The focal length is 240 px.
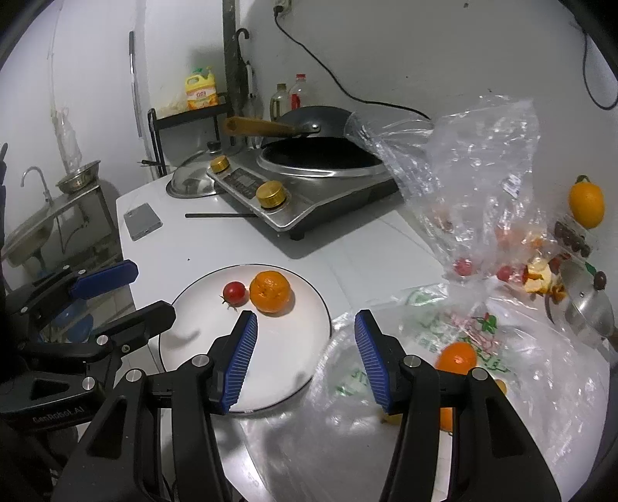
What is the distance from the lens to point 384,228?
0.40 m

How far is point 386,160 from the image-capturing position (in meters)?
0.39

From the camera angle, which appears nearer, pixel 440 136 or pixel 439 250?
pixel 440 136

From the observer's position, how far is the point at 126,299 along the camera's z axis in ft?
3.81

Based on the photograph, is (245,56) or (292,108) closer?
(292,108)

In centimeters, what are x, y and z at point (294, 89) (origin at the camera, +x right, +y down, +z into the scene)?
(-3.7, -53.7, 65.2)

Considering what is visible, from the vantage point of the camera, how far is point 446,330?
21.8cm

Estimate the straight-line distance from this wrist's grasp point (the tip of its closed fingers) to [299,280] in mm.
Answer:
139

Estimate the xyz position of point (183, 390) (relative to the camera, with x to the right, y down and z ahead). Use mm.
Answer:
(-39, 44, 59)

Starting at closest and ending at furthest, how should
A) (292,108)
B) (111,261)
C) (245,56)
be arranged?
1. (292,108)
2. (245,56)
3. (111,261)

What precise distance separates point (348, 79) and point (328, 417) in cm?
80.5

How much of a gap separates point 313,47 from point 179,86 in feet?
2.17

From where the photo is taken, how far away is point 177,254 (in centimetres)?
36.1

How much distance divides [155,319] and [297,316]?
167 mm

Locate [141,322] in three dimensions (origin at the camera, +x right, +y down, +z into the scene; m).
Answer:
(-0.088, 0.038, 0.102)

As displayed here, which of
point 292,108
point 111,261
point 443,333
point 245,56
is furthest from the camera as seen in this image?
point 111,261

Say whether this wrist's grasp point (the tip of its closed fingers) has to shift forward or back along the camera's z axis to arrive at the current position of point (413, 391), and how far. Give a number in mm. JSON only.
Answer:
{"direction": "back", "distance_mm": 70}

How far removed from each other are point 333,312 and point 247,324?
0.584 ft

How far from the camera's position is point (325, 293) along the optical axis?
11.52 inches

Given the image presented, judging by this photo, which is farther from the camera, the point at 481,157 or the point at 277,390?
the point at 481,157

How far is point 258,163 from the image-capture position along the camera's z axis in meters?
0.44

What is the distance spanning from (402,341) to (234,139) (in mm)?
1108

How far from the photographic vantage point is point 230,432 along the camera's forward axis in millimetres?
159

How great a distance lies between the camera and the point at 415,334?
0.737 feet

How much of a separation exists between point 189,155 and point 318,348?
124.1 cm

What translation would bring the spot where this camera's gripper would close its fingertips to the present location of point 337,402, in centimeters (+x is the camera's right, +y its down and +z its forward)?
(2.4, 8.1, 2.9)

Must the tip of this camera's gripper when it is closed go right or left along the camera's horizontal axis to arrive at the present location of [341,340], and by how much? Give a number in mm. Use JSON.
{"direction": "right", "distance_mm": 27}
